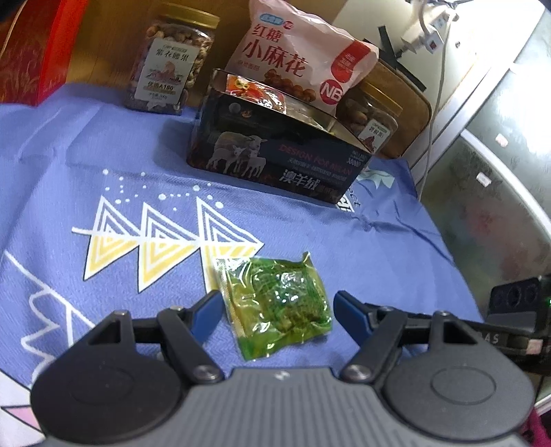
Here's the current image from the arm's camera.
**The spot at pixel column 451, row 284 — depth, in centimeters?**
Estimated at 37.6 cm.

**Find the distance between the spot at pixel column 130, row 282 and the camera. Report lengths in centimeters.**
Its depth is about 13.5 cm.

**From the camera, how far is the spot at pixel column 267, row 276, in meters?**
Depth: 0.181 m.

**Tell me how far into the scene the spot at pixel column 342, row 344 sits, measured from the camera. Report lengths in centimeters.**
The camera is 18.4 cm from the spot at pixel column 342, row 344.

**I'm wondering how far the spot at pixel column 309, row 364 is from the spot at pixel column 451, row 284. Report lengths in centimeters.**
Around 35.4 cm.

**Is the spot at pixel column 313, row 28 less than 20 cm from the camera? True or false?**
False.

